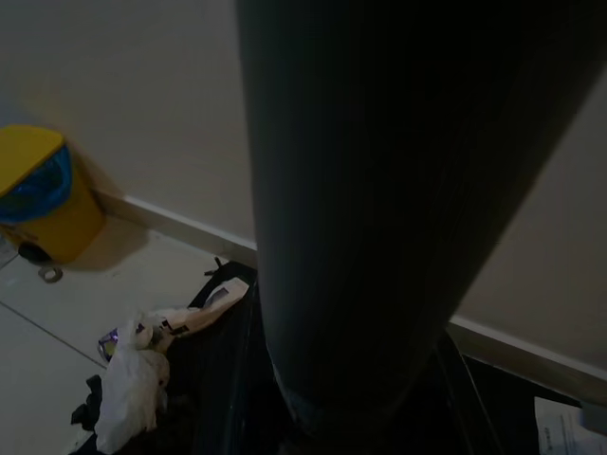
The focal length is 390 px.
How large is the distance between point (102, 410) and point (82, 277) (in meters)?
0.418

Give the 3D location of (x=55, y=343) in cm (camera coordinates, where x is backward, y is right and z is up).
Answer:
(-80.7, -52.9, -24.8)

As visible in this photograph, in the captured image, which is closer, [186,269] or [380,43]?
[380,43]

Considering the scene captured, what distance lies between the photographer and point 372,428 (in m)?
0.064

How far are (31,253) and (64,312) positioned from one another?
0.192 metres

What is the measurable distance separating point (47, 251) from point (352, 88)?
1081 mm

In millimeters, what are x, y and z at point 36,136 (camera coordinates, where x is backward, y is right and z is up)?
(-872, -616, 211)

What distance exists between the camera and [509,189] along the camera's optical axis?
0.045m

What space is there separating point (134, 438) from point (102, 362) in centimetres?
20.4

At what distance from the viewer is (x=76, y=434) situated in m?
0.679

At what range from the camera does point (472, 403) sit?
0.211 feet

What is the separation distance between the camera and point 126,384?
2.011ft

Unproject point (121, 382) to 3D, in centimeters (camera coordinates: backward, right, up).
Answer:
(-61.6, -29.5, -25.3)

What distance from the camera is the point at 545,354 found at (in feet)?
2.080

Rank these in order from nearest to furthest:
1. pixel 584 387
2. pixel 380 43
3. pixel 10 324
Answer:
pixel 380 43
pixel 584 387
pixel 10 324

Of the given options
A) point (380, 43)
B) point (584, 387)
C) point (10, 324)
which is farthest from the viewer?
point (10, 324)

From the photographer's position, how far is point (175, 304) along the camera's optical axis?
0.844 metres

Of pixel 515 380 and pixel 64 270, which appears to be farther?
pixel 64 270

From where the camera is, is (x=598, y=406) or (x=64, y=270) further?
(x=64, y=270)

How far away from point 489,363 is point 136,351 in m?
0.649

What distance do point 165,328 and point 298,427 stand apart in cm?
74.1

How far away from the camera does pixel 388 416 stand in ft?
0.209

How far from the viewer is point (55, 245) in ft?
2.988
